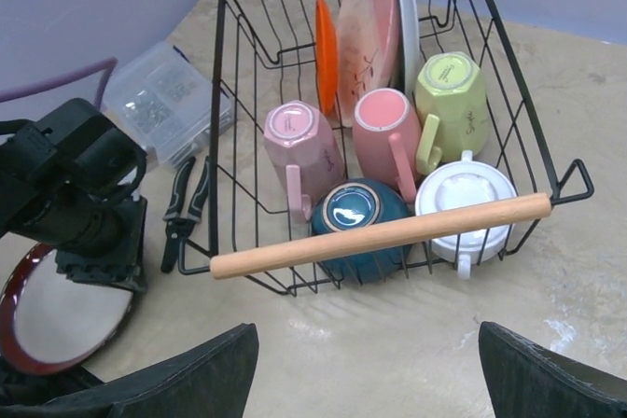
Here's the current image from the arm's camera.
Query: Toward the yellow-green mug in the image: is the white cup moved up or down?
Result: Up
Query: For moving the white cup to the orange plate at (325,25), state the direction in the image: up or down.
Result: Up
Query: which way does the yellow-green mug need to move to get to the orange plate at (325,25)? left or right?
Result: Left
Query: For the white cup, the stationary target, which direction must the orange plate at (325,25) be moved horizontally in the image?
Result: Right
